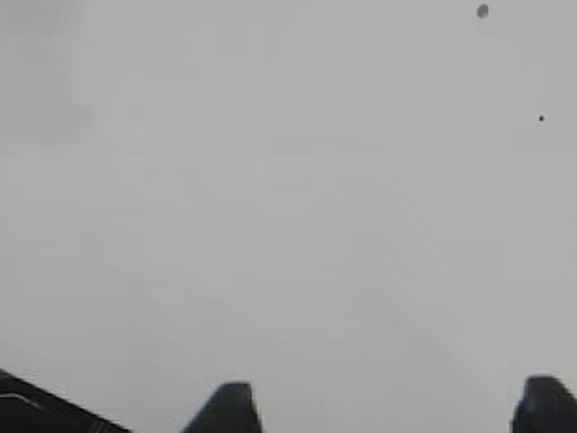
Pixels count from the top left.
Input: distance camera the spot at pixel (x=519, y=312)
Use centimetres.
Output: ~38.9 centimetres
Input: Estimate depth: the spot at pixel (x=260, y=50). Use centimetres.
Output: ~43.0 centimetres
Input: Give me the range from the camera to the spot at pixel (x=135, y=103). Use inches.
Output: ~16.9 inches
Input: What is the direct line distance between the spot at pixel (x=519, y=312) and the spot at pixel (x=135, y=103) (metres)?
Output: ~0.195 metres
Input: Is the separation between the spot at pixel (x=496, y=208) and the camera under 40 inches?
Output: yes
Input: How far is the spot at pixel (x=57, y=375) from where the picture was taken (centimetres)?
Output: ~40.3 centimetres
